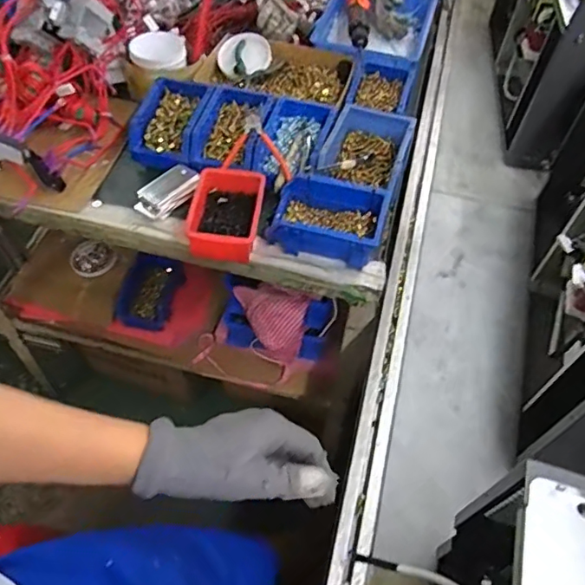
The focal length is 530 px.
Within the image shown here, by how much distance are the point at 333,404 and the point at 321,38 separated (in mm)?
709

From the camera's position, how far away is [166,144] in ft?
2.838

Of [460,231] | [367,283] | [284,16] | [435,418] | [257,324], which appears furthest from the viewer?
[284,16]

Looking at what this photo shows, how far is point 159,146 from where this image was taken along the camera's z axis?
2.822 ft

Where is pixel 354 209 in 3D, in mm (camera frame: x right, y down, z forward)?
(92, -123, 780)

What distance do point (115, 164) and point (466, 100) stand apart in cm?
69.0

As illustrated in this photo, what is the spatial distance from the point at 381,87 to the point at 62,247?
2.520 ft

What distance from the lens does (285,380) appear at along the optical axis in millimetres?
1048

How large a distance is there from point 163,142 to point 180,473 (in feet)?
2.086

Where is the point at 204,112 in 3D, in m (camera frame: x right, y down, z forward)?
(-0.145, -0.296, 0.864)

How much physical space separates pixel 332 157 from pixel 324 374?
0.427m

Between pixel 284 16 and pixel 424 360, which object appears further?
pixel 284 16

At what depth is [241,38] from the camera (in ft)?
3.261

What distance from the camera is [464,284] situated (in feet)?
2.591

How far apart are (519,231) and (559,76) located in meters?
0.236

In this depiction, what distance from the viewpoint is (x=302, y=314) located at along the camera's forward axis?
3.046ft

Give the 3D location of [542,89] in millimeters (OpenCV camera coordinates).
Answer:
(389, -316, 820)

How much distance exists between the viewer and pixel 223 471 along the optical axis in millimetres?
368

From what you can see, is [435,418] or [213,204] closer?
[435,418]

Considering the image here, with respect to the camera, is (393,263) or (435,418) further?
(393,263)

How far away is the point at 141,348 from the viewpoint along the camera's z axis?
111.7 cm

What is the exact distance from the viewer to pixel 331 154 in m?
0.824

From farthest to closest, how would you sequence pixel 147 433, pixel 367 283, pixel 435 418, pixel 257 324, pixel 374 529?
pixel 257 324
pixel 367 283
pixel 435 418
pixel 374 529
pixel 147 433
